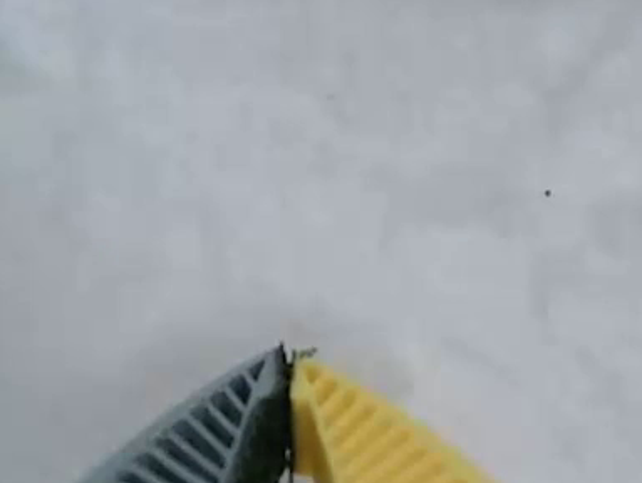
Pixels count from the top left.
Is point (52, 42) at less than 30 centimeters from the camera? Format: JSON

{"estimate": true}

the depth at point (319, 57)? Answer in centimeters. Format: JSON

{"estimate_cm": 14.7}

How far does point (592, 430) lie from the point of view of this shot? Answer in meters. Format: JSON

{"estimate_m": 0.127}

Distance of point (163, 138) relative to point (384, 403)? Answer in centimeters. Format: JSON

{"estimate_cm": 7.1}

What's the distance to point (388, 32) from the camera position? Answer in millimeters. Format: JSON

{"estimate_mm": 145}

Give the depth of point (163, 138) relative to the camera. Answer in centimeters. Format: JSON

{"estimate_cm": 15.1}

